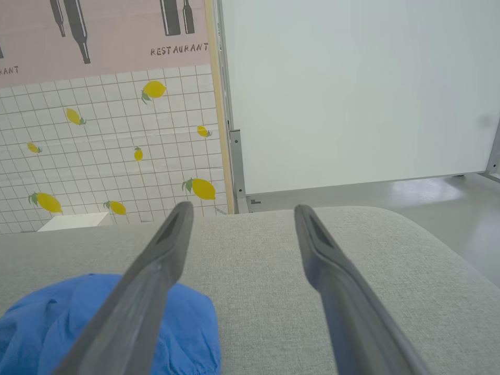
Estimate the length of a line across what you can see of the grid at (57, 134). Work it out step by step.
Real size ≈ 48.1 cm
Edge pixels: (52, 82), (66, 214)
Size in the image = √((66 - 52)² + (214 - 82)²) = 133 px
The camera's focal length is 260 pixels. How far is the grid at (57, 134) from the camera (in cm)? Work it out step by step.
Distance from the camera = focal length × real size / size in the image = 260 × 48.1 / 133 = 94.0 cm
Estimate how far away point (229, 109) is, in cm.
95.1
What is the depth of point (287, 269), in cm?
30.7
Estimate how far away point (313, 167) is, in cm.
110.2
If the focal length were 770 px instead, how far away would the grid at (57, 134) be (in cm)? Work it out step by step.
Distance from the camera = focal length × real size / size in the image = 770 × 48.1 / 133 = 278.5 cm
